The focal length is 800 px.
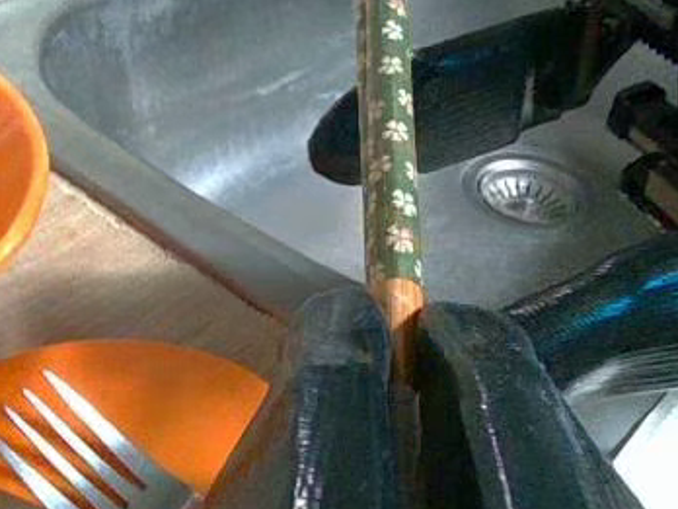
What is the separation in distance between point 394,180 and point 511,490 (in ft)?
0.216

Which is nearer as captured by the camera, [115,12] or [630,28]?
[630,28]

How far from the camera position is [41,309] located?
24.2 centimetres

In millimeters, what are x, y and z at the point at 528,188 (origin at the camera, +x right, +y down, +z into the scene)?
(152, -53, 641)

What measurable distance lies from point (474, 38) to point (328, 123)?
1.50 inches

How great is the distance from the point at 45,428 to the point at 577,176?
54.0 centimetres

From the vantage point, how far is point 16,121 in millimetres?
231

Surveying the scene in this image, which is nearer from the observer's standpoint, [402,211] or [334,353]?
[334,353]

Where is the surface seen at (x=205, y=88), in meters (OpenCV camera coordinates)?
(-0.089, -0.110, 0.529)

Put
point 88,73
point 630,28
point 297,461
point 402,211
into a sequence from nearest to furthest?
point 297,461 → point 402,211 → point 630,28 → point 88,73

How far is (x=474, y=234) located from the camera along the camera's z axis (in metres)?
0.595

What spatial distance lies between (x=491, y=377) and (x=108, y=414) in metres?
0.143

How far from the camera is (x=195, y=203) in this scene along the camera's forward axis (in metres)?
0.289

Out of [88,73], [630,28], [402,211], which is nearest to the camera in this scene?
[402,211]

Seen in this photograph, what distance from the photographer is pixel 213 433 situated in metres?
0.196

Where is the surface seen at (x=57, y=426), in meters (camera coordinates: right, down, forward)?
(-0.069, 0.042, 0.192)

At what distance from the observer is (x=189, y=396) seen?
0.661 ft

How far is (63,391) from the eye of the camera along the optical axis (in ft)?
0.652

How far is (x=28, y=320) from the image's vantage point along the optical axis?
0.237 m

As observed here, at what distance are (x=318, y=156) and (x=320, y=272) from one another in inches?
3.65

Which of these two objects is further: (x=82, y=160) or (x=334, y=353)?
(x=82, y=160)

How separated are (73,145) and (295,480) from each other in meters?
0.280

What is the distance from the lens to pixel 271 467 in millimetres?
65
